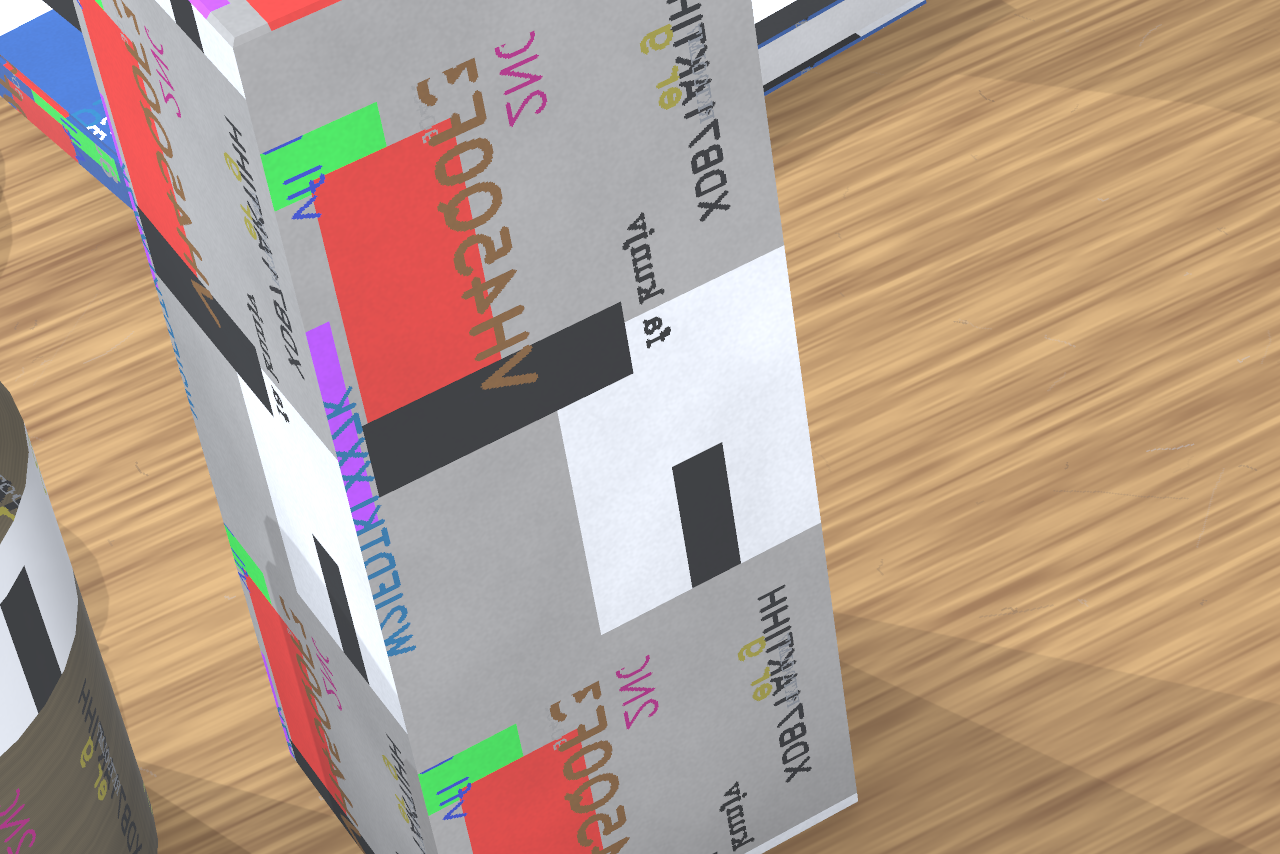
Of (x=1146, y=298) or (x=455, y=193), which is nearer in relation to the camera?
(x=455, y=193)

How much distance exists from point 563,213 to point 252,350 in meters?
0.052

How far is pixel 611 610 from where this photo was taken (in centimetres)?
53.8

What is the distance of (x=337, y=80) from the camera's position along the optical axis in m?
0.457

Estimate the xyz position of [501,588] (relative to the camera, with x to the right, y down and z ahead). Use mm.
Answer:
(-20, 24, 523)

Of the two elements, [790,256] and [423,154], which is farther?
[790,256]

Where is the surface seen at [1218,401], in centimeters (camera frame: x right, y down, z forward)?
(10.6, -0.5, 65.7)

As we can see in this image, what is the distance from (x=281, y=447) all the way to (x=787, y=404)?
0.248 feet

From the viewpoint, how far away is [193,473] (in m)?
0.679

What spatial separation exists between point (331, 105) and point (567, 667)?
0.381 ft

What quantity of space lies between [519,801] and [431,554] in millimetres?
57

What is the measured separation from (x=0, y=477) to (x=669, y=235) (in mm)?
110

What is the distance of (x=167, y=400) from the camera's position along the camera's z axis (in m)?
0.695

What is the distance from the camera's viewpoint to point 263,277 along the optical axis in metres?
0.484

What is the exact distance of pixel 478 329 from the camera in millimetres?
493

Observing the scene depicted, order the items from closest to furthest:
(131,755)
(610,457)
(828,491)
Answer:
1. (610,457)
2. (131,755)
3. (828,491)

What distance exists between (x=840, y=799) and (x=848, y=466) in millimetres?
84

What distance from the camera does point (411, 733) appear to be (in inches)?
20.87

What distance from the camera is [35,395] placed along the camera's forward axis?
2.302 ft

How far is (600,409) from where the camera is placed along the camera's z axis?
0.514 meters

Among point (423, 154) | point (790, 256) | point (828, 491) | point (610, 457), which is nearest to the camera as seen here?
point (423, 154)

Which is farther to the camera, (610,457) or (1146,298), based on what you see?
(1146,298)

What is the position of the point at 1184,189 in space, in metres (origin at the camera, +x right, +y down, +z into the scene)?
(0.107, -0.047, 0.703)
